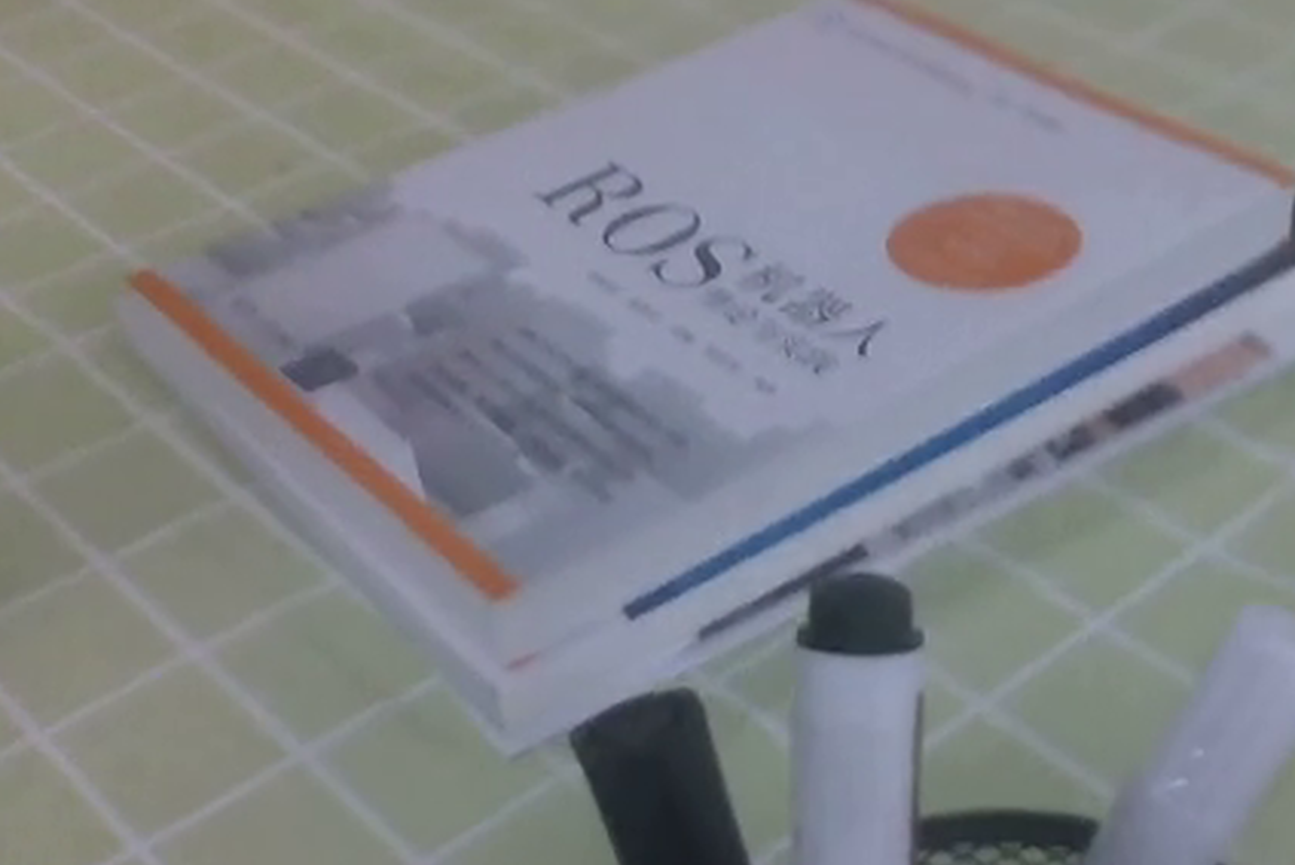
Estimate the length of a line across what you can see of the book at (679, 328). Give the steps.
Real size ≈ 27.5 cm
Edge pixels: (278, 490), (1182, 125)
Size in pixels = √((1182 − 278)² + (490 − 125)²) = 975 px
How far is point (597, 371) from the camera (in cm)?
46.1
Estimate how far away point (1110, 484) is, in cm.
47.6
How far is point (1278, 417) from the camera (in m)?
0.49
